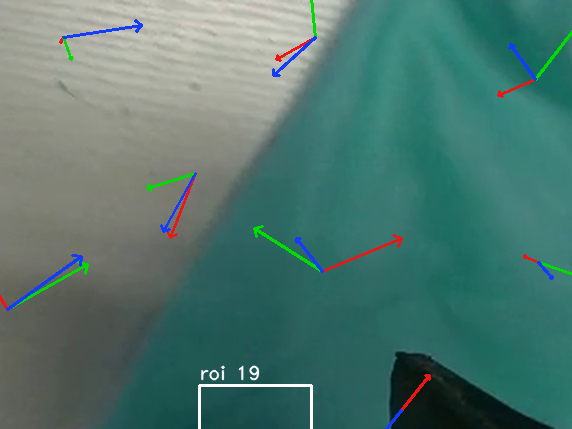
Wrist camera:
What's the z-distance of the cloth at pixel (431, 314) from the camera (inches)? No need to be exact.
approximately 9 inches
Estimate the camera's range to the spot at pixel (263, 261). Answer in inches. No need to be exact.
approximately 9 inches
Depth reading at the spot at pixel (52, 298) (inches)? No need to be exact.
approximately 9 inches
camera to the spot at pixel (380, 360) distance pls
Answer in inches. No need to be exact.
approximately 9 inches
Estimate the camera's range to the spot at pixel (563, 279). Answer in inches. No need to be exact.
approximately 9 inches
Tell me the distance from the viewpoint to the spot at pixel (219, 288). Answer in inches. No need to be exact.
approximately 9 inches
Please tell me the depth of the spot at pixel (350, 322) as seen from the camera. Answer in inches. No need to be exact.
approximately 9 inches
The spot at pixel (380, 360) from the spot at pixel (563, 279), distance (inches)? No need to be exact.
approximately 2 inches
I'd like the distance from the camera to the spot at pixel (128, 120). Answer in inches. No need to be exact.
approximately 9 inches
